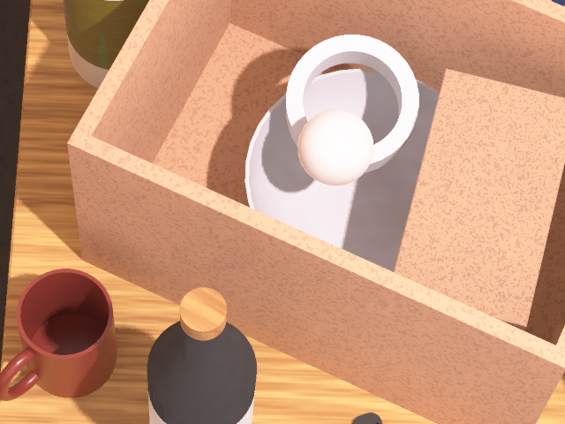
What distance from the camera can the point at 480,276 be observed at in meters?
1.41

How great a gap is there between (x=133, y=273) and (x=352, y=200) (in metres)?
0.19

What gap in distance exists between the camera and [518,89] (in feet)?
4.78

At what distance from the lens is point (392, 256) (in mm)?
1558

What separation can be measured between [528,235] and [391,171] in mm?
197

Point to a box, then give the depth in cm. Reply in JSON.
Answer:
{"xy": [485, 195], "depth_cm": 143.0}

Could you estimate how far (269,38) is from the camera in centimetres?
165.9

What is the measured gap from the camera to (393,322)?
139.5cm

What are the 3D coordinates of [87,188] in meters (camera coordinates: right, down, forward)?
(-0.143, -0.017, 1.435)

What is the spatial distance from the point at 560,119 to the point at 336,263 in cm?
22.1

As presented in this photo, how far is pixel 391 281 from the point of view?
1346mm

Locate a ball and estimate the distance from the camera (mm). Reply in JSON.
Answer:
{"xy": [335, 147], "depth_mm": 1431}

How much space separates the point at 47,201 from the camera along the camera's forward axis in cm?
159.7

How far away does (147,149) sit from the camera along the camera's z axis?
1573mm

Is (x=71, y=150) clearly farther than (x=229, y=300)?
No

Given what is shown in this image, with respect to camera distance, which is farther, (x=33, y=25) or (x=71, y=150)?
(x=33, y=25)

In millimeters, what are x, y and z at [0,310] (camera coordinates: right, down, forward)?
(-321, 112, 2227)

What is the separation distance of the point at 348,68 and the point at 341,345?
0.899ft

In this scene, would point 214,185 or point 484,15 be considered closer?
point 484,15
